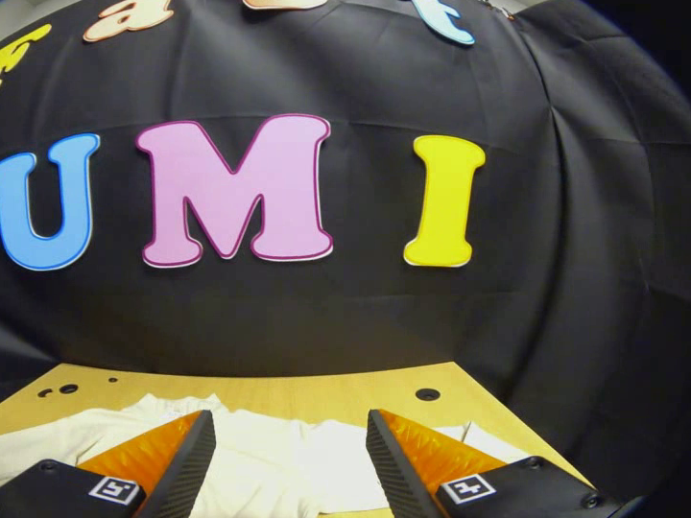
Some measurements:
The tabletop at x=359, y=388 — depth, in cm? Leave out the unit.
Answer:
58.6
